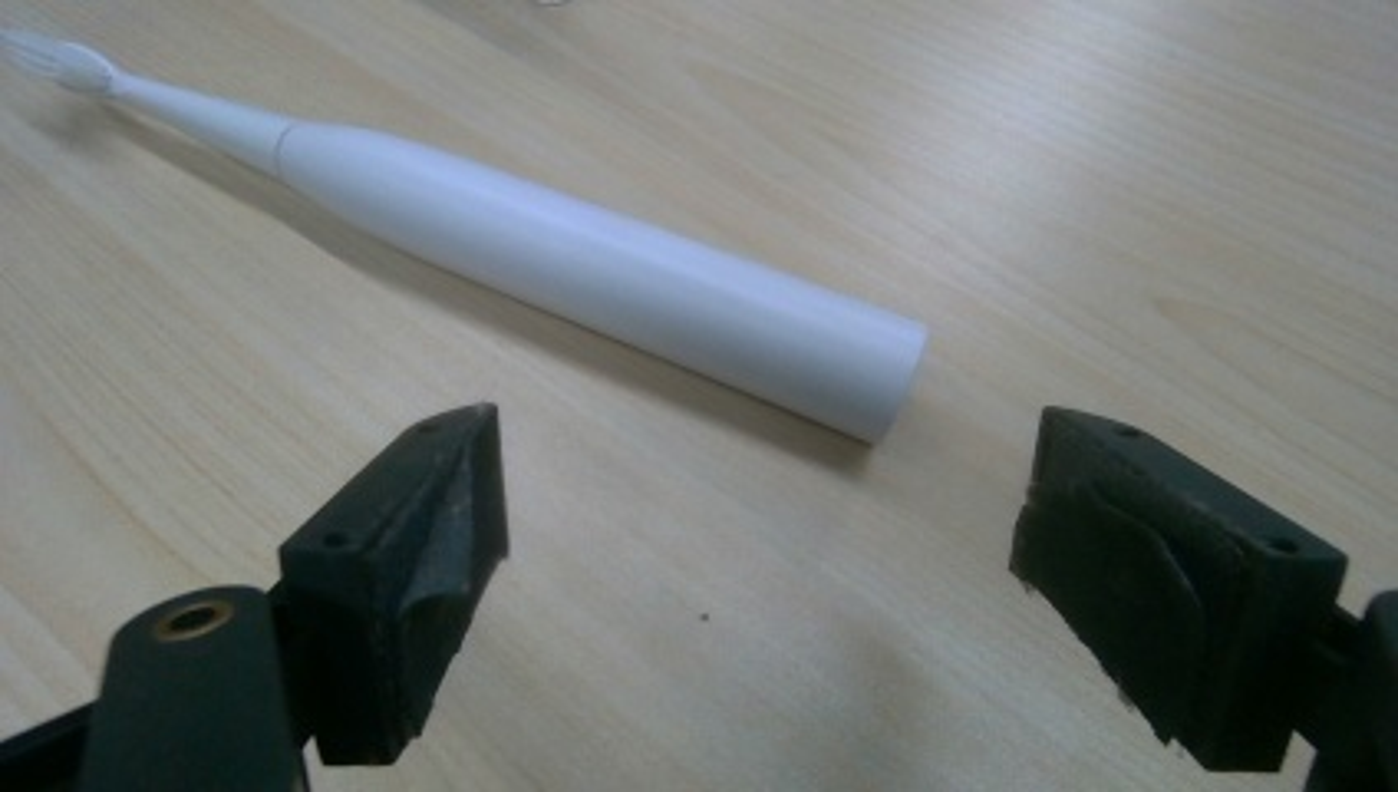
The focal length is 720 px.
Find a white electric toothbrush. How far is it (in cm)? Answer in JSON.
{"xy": [743, 321], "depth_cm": 13.9}
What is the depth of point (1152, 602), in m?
0.074
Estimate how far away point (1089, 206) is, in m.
0.197
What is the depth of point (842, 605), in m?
0.133
